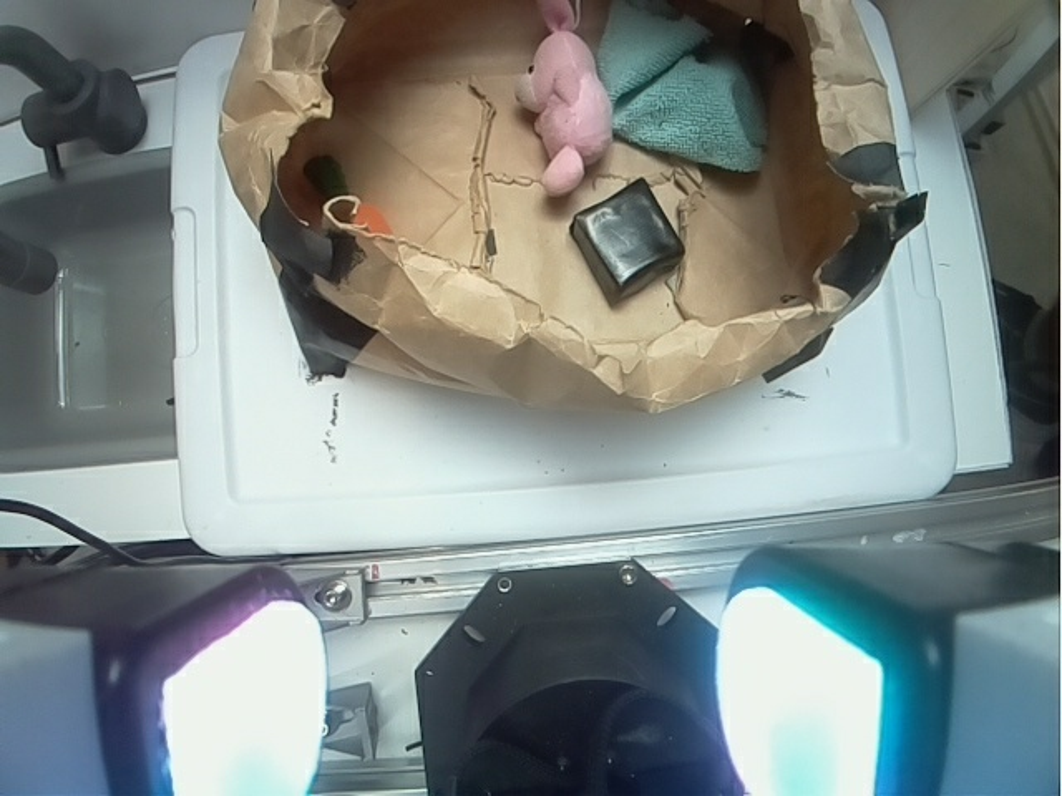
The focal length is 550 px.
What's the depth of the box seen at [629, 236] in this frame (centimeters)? About 27.6 centimeters.
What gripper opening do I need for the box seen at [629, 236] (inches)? 1.8 inches
